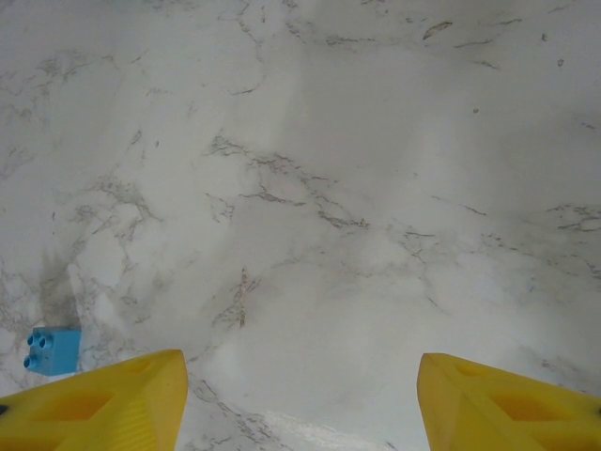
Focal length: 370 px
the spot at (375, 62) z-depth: 20.1 centimetres.
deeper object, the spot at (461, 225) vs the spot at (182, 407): The spot at (461, 225).
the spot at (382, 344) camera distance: 17.6 centimetres.
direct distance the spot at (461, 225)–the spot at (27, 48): 48.4 centimetres.
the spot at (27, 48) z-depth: 40.3 centimetres.
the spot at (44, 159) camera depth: 35.1 centimetres.
